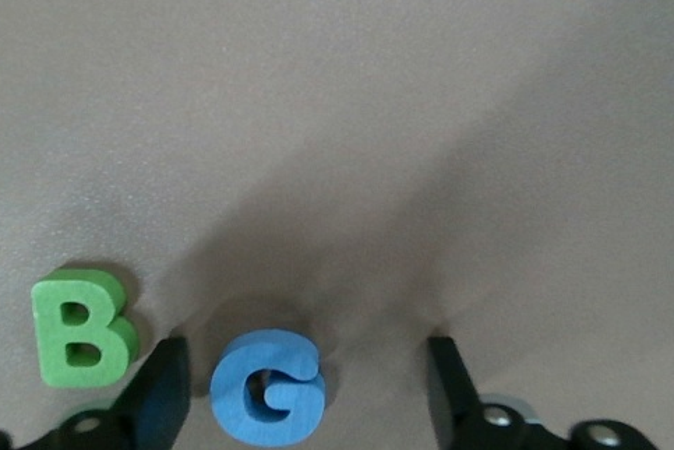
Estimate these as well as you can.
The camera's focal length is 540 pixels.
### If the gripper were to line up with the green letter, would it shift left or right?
left

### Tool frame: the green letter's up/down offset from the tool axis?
10 millimetres up

